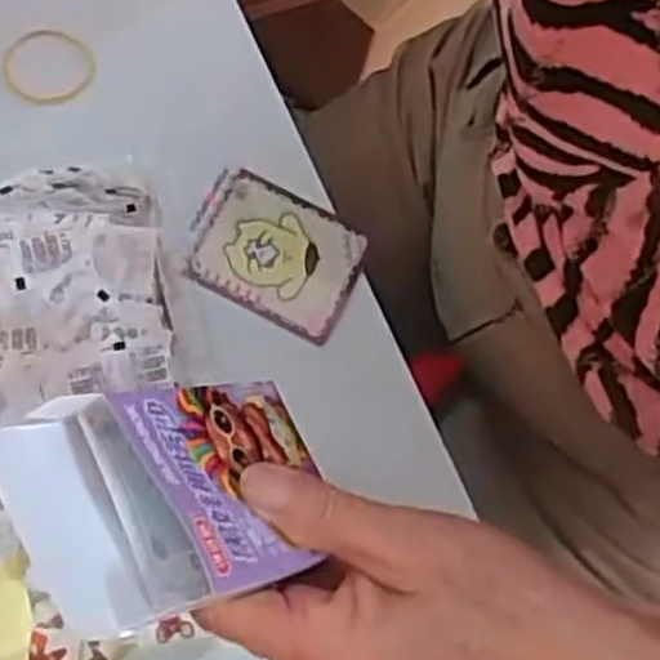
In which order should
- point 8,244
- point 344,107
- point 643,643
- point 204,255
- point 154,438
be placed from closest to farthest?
point 154,438, point 643,643, point 8,244, point 204,255, point 344,107

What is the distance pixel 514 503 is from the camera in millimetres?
564

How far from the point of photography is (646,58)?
0.997ft

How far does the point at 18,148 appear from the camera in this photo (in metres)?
0.471

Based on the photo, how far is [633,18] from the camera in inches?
11.80

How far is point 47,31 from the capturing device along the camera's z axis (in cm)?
48.3

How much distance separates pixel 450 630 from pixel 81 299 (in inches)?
8.86

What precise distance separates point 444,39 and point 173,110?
19.7 cm

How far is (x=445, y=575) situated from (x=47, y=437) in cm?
12.6

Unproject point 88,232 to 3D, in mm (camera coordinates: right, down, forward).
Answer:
(-110, -44, 428)

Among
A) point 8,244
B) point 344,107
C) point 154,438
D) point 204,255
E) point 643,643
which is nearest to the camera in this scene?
point 154,438

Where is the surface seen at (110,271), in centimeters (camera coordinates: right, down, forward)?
(-10.1, -2.7, 43.3)

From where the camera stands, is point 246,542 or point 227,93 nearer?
point 246,542

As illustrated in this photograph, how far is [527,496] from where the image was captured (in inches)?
22.24

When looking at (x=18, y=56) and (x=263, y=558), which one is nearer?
(x=263, y=558)

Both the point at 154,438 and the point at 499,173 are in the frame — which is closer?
the point at 154,438

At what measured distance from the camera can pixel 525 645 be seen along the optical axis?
1.009 feet

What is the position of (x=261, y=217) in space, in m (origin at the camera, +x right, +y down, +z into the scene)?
(-0.035, -0.057, 0.474)

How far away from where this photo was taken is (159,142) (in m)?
0.481

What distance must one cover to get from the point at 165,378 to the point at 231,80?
6.43 inches

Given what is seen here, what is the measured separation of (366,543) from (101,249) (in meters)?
0.198

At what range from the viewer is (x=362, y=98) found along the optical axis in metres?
0.599

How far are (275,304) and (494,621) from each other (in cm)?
20.7
